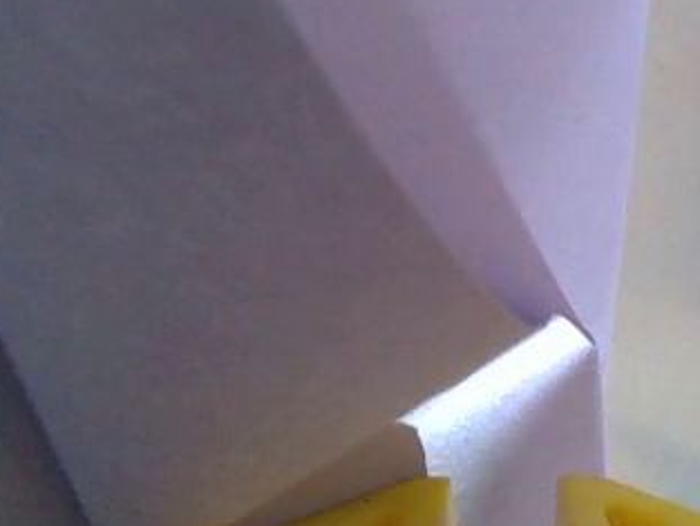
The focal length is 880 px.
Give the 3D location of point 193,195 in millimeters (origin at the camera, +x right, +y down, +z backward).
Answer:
(-11, -5, -66)

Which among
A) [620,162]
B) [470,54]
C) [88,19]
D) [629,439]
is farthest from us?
[629,439]

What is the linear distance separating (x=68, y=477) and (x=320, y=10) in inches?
1.53

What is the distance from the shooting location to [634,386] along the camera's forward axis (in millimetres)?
123

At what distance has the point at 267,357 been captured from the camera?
0.247 feet

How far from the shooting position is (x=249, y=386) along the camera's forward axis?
0.075 m

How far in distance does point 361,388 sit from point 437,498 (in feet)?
0.044

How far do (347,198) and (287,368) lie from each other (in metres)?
0.015

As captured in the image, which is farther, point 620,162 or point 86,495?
point 620,162

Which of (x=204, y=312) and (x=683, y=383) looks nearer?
(x=204, y=312)

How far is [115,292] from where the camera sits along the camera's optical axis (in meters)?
0.065

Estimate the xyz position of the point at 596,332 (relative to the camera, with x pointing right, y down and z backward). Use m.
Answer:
(0.032, 0.009, -0.111)

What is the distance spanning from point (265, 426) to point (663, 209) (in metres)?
0.064

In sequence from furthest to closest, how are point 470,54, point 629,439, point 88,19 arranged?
1. point 629,439
2. point 470,54
3. point 88,19

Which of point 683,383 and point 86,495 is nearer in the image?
point 86,495

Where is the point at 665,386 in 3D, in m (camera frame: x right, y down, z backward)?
(0.048, 0.019, -0.130)

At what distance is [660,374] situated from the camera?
0.128 metres

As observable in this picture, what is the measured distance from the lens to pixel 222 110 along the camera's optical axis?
0.065m

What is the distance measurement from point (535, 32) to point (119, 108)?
0.141ft

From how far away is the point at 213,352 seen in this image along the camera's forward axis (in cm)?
7.2

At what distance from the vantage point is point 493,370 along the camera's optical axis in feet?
0.315

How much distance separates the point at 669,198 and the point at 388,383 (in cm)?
5.2

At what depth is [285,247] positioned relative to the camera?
0.073 m
